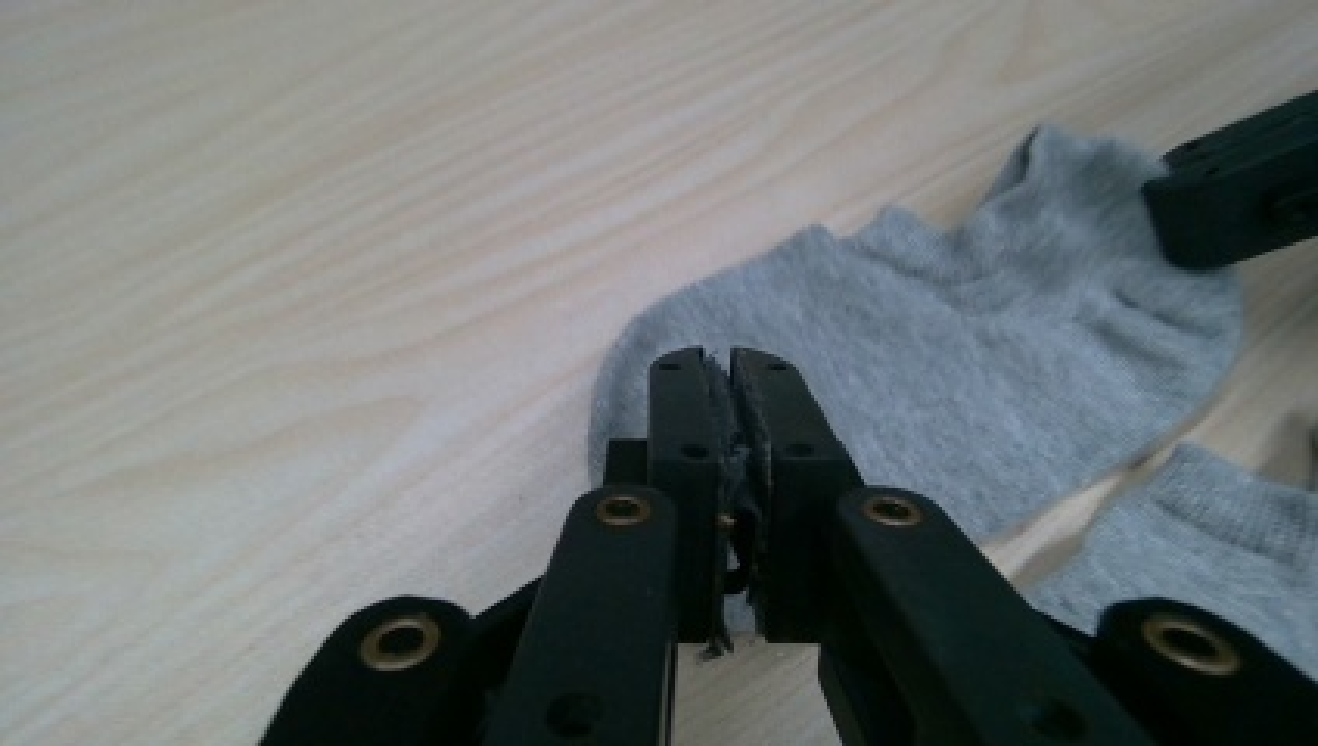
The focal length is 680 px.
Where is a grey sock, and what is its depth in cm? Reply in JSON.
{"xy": [1005, 346], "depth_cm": 15.6}
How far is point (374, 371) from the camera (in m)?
0.154
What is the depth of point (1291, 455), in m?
0.148
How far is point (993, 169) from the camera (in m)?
0.193
